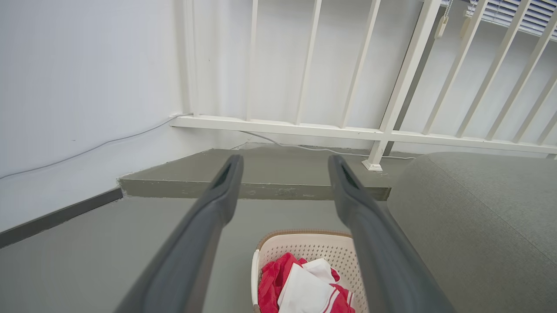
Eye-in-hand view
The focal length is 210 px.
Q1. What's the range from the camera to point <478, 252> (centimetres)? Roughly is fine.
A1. Somewhere near 40 cm.

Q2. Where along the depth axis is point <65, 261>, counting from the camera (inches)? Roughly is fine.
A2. I'd say 20 in.

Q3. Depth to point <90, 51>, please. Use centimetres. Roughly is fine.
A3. Estimated at 51 cm.

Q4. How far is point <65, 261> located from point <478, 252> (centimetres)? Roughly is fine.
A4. Just about 95 cm.

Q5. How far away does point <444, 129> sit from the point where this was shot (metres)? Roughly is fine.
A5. About 1.05 m from the camera.

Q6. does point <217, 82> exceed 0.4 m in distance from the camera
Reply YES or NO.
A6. YES

